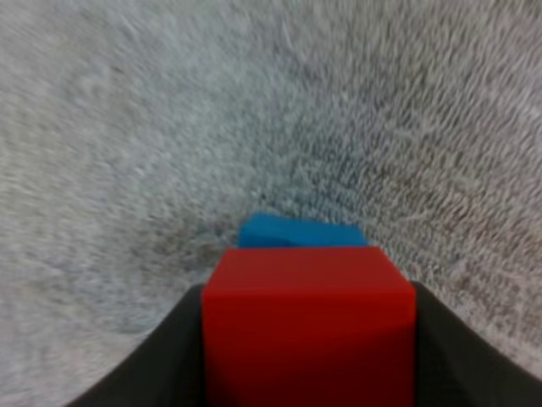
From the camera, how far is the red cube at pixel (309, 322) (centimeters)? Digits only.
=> 10.5
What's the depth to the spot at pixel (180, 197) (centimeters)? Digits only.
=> 19.5
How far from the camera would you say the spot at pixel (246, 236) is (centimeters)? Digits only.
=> 16.9
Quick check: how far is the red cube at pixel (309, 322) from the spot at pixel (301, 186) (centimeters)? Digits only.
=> 9.1
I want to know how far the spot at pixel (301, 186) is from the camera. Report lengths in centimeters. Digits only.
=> 19.1
